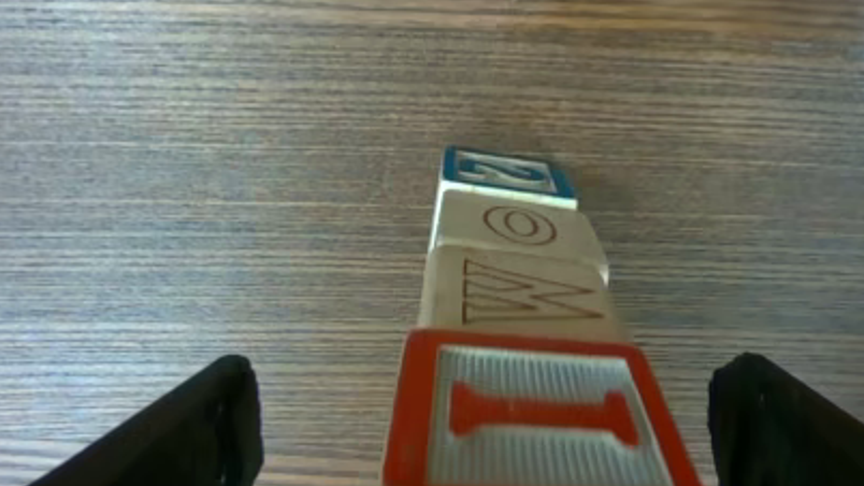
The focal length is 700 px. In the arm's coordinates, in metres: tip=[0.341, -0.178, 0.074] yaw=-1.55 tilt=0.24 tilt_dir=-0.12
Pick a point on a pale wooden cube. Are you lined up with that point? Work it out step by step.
Pale wooden cube: pixel (493, 222)
Spot straight below the gripper: (482, 205)
Error right in the image ≈ 0.001 m
Error up in the image ≈ 0.011 m (as if seen from straight overhead; perspective puts the point's pixel below the landing spot)
Image right, in the arm's axes = (cos(yaw), sin(yaw)) = (cos(-1.55), sin(-1.55)) = (0.021, -1.000)
Image up, in the arm's axes = (-sin(yaw), cos(yaw)) = (1.000, 0.021)
Move = error right · image right + error up · image up = 0.001 · (0.021, -1.000) + 0.011 · (1.000, 0.021) = (0.011, -0.001) m
Target = tip + move = (0.341, -0.178) + (0.011, -0.001) = (0.352, -0.179) m
Distance to move = √(0.011² + (-0.001)²) = 0.011 m
Lined up (within 0.02 m)? 0.011 < 0.02, so yes
